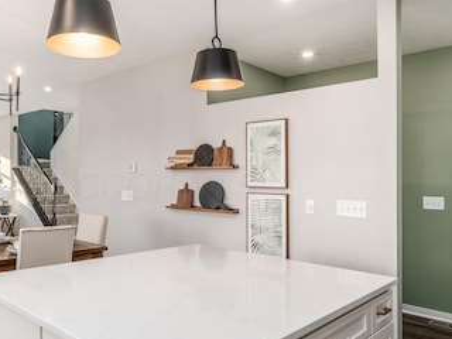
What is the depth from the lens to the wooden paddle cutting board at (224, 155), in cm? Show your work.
Edges: (223, 139), (223, 168)
Real span across the view ≈ 28.3 cm
Span in pixels = 168 - 139 = 29 px
Focal length ≈ 420 px
Distance from the camera = focal length × real span / span in pixels = 420 × 28.3 / 29 = 409.9 cm
